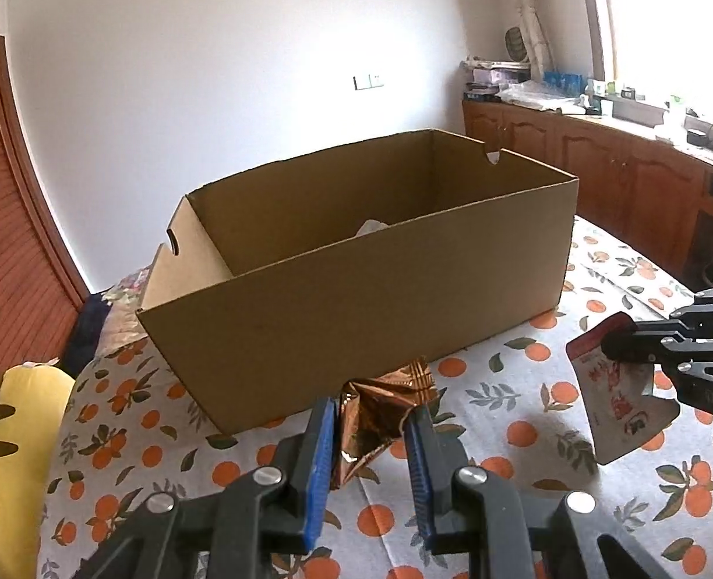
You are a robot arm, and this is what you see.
Operator: From where this photo was taken, how far away is the spot at pixel (350,419)?
[1] 0.111 meters
[2] 0.023 meters
[3] 0.050 meters
[4] 0.011 meters
Robot: [1] 0.111 meters
Operator: Depth comparison between the spot at pixel (622,141) and the spot at pixel (583,217): which is farther?
[1] the spot at pixel (583,217)
[2] the spot at pixel (622,141)
Robot: [1] the spot at pixel (583,217)
Operator: If I'm looking through this camera, how far away is the spot at pixel (310,201)?
[1] 1.032 meters
[2] 0.649 meters
[3] 0.408 meters
Robot: [3] 0.408 meters
Operator: Give me the direct distance from the spot at pixel (622,141) to the spot at pixel (583,217).
[1] 0.462 meters
[2] 0.869 meters
Robot: [1] 0.462 meters
Operator: Compared with the spot at pixel (490,52), is the spot at pixel (600,345) farther from the camera?
[1] No
[2] Yes
Robot: [1] No
Operator: what is distance of the spot at pixel (143,57) to the camera
[1] 1.314 meters
[2] 2.410 meters
Robot: [1] 1.314 meters
Operator: how far is it the spot at pixel (350,419) to the spot at pixel (600,345)
[1] 0.163 meters
[2] 0.115 meters
Robot: [1] 0.163 meters
